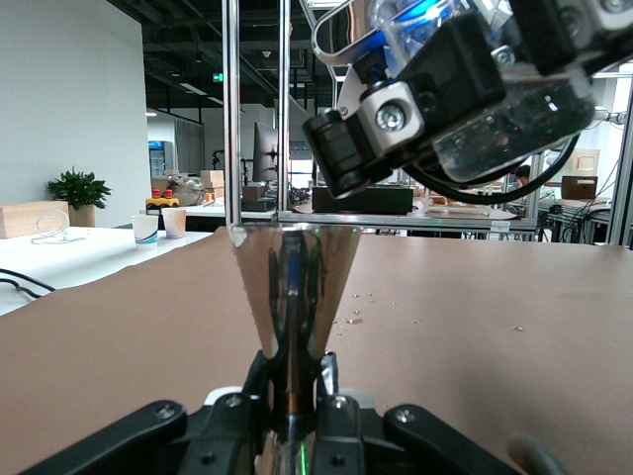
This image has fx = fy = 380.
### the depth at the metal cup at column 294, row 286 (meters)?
0.110 meters.

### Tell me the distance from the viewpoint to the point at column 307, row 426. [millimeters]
125 millimeters.

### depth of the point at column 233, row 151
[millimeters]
1204 millimeters.

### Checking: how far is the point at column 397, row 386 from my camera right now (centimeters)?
35.5 centimeters.

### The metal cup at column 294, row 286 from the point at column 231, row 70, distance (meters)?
1.201 meters.

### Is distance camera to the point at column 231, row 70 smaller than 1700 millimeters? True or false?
True.

